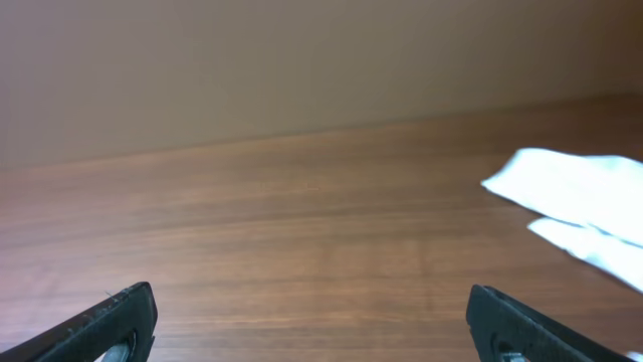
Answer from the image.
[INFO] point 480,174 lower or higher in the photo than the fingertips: higher
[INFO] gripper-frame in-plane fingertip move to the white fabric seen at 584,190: right by 0.306 m / down by 0.095 m
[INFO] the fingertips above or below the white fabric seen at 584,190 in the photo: below
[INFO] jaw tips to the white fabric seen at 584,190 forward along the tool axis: 0.266 m
